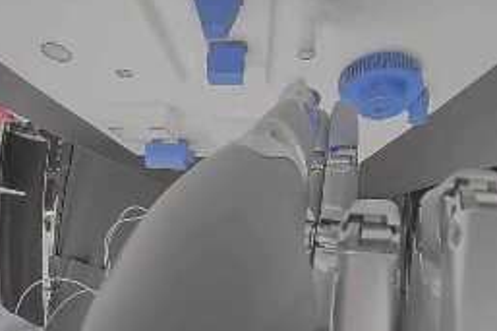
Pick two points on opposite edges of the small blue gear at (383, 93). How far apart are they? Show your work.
True size ≈ 4.4 cm
Endpoints: (381, 118), (387, 50)
Size in the image = sqrt((387 - 381)^2 + (118 - 50)^2) = 68 px
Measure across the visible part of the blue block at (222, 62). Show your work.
True size ≈ 2.1 cm
Endpoints: (207, 62), (244, 62)
Size in the image = 244 - 207 = 37 px
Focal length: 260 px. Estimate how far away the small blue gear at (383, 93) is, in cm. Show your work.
Depth = focal length * true size / size in the image = 260 * 4.4 / 68 = 16.8 cm
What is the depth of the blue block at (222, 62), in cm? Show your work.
Depth = focal length * true size / size in the image = 260 * 2.1 / 37 = 14.8 cm
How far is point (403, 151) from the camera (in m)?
0.34
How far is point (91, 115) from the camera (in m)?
0.28
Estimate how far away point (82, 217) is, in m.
1.27
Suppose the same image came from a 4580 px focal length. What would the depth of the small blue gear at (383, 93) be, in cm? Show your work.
Depth = focal length * true size / size in the image = 4580 * 4.4 / 68 = 296.4 cm
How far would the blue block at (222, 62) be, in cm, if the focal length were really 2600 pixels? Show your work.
Depth = focal length * true size / size in the image = 2600 * 2.1 / 37 = 147.6 cm
